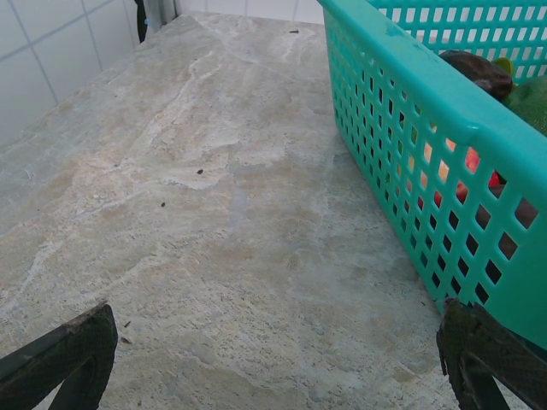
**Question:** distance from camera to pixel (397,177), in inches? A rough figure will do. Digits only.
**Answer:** 6

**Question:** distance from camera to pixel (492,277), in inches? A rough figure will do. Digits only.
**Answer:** 4

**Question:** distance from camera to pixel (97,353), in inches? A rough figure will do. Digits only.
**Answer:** 3

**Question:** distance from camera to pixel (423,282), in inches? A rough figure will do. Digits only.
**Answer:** 6

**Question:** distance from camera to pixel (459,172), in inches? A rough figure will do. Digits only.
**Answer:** 4

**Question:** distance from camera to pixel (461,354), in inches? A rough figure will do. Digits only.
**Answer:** 3

